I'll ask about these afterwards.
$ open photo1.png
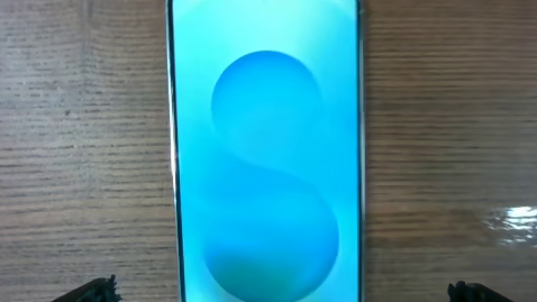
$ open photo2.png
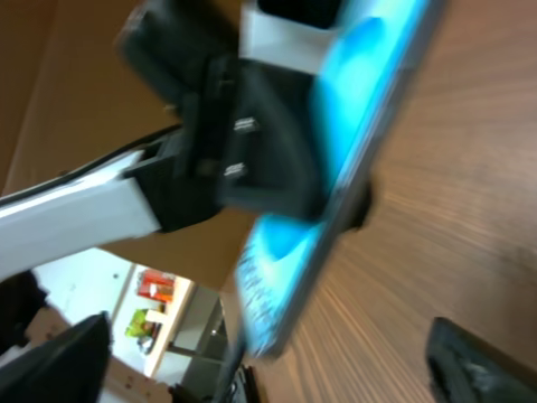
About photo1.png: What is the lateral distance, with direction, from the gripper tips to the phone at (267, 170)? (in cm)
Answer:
Left by 0.9 cm
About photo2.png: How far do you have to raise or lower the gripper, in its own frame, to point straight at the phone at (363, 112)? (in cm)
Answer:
Up by 5.1 cm
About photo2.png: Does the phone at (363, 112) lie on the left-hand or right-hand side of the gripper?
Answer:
Right
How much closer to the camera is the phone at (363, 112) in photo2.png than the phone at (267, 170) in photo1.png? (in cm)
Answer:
3.3 cm
